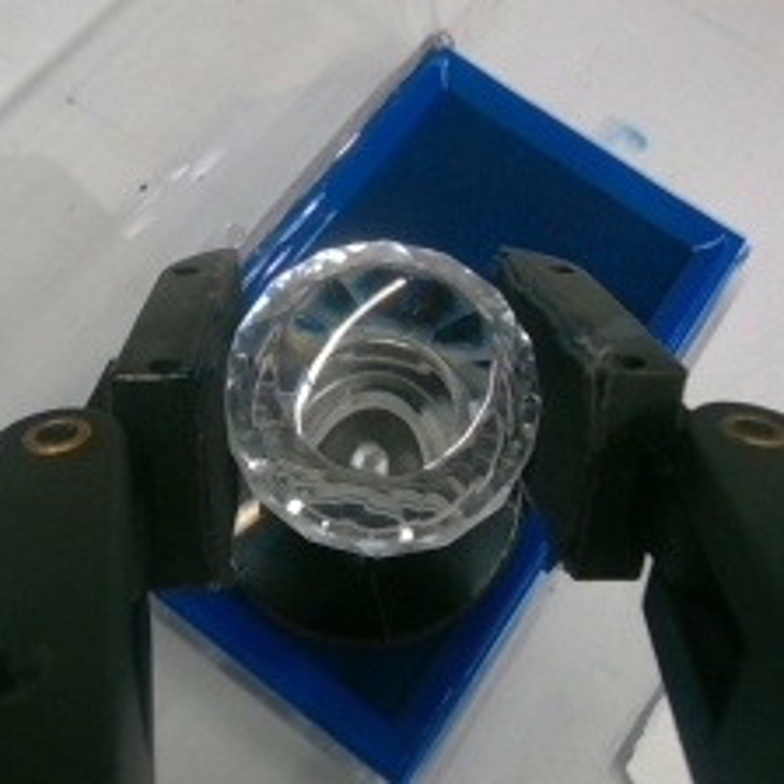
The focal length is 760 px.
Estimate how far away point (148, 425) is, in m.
0.080
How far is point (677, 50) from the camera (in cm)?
19.9
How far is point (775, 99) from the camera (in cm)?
19.6
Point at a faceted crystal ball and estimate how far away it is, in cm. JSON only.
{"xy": [358, 337], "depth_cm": 9.5}
